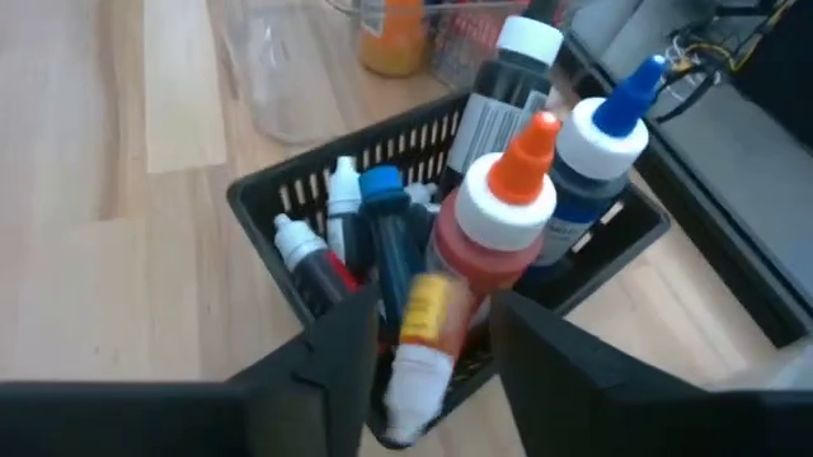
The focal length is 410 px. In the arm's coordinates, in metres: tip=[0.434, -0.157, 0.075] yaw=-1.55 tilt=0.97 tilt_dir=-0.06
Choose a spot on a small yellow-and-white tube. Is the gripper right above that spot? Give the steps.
Small yellow-and-white tube: pixel (419, 343)
Where the gripper would land: (430, 326)
Gap right in the image ≈ -0.003 m
Gap up in the image ≈ -0.004 m
Image right, in the arm's axes = (cos(yaw), sin(yaw)) = (cos(-1.55), sin(-1.55)) = (0.021, -1.000)
Image up, in the arm's axes = (-sin(yaw), cos(yaw)) = (1.000, 0.021)
Move = gap right × image right + gap up × image up = -0.003 × (0.021, -1.000) + (-0.004) × (1.000, 0.021) = (-0.004, 0.003) m
New position = tip + move = (0.434, -0.157) + (-0.004, 0.003) = (0.430, -0.154) m
Distance to move = √((-0.004)² + 0.003²) = 0.005 m
Lined up (within 0.02 m)? 0.005 < 0.02, so yes
